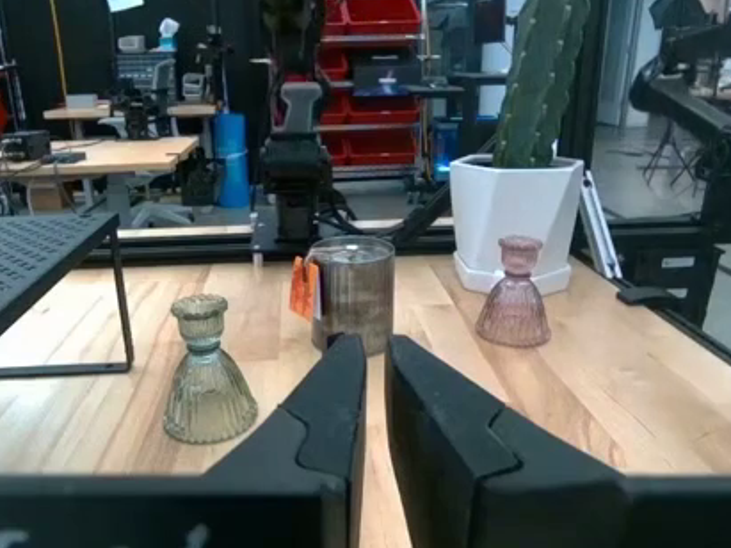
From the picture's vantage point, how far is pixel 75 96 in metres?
4.127

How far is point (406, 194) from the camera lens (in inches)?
179.69

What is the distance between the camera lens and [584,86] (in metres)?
0.692

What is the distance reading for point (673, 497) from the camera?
37 mm

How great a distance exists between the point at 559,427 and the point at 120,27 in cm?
456.1

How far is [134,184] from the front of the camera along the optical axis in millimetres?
2694

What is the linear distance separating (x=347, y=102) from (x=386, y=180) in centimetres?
73.0

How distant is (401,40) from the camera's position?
4.445 m

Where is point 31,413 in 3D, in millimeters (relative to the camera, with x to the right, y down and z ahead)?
(-258, 108, 425)

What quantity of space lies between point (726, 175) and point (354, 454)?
0.913 metres

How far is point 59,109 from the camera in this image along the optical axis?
408.9 centimetres

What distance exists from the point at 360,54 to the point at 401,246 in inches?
165.26

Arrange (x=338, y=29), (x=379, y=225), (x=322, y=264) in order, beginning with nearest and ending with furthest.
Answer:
(x=322, y=264) → (x=379, y=225) → (x=338, y=29)

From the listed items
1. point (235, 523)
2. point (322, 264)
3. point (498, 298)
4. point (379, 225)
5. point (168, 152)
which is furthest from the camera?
point (168, 152)

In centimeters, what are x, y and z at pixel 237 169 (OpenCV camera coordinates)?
(-101.2, -81.8, 445.8)

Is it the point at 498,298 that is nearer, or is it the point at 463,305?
the point at 498,298

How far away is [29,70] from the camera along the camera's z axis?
3.990 m

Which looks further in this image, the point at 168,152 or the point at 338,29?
the point at 338,29

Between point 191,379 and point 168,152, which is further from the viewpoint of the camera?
point 168,152

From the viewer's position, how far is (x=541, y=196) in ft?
1.977

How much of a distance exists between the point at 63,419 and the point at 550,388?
0.379 meters

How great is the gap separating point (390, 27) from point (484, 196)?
419.6 cm

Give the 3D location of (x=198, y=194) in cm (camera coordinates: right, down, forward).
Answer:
(-84.5, -39.9, 284.4)
